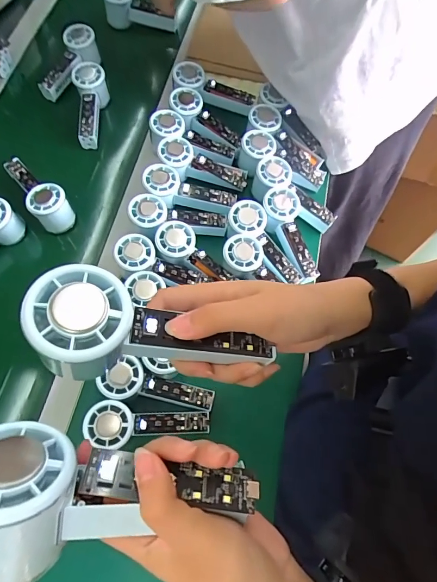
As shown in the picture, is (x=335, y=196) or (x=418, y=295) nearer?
(x=418, y=295)

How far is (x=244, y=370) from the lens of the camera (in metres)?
0.26

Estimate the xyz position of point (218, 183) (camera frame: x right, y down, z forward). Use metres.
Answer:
(0.000, -0.179, 0.636)

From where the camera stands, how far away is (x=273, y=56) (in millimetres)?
582

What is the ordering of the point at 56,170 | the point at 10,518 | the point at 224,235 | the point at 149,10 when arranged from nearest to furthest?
the point at 10,518
the point at 224,235
the point at 56,170
the point at 149,10

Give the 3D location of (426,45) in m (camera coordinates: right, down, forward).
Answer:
(0.342, -0.404, 0.630)

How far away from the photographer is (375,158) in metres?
0.67

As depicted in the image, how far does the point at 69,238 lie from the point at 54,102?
0.878 ft

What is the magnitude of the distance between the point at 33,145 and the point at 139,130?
0.19m

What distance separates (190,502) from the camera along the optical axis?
0.20 meters

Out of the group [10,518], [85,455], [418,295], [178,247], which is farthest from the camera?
[178,247]

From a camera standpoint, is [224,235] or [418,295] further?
[224,235]

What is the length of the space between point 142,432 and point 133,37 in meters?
0.81

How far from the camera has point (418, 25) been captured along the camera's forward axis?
1.929 ft

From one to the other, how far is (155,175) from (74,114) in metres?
0.24

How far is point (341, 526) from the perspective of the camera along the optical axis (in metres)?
0.25

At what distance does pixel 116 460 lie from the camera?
208 mm

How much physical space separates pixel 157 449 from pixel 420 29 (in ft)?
2.35

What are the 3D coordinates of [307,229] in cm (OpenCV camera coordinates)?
(14.7, -10.1, 63.0)

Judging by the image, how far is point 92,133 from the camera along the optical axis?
65.7cm

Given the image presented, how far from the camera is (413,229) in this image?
4.426 ft

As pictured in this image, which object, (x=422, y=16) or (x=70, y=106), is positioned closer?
(x=422, y=16)

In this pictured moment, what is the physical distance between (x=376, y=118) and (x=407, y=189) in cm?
72.1
